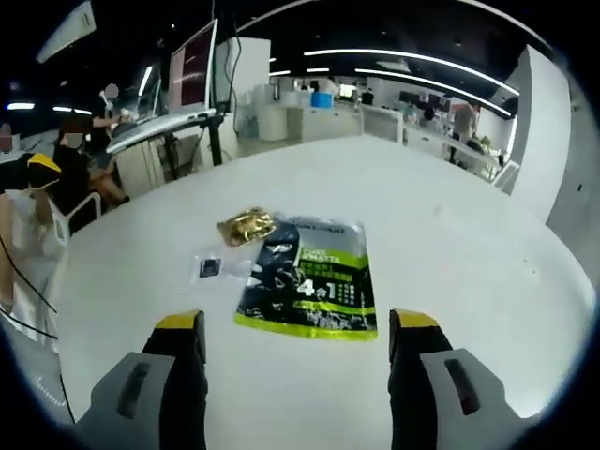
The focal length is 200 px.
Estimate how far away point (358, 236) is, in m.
0.236
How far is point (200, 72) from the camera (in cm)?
32.9
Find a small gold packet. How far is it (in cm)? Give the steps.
Pixel: (253, 224)
Opposite edges: (223, 237), (271, 217)
Size in the image = √((271 - 223)² + (237 - 217)²) = 52 px
True size ≈ 6.6 cm
Depth = focal length · true size / size in the image = 200 · 6.6 / 52 = 25.4 cm
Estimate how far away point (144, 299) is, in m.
0.148
